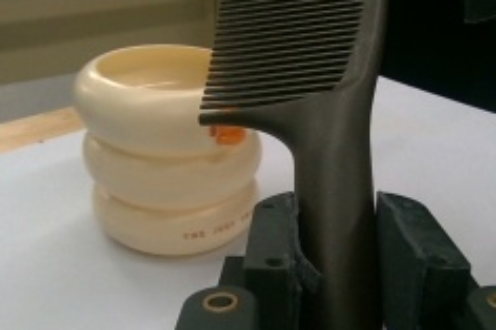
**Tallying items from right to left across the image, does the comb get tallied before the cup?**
yes

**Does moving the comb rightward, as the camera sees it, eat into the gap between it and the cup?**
no

